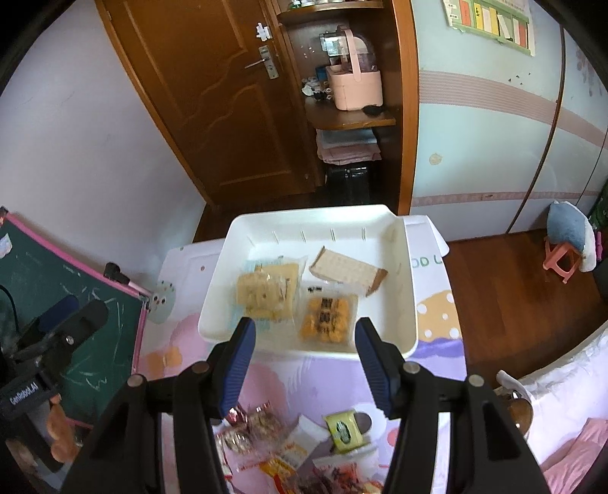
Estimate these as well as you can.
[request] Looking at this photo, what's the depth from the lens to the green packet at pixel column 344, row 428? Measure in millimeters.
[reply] 266mm
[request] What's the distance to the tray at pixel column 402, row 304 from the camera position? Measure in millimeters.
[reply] 327mm
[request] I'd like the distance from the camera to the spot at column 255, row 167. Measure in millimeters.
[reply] 1394mm
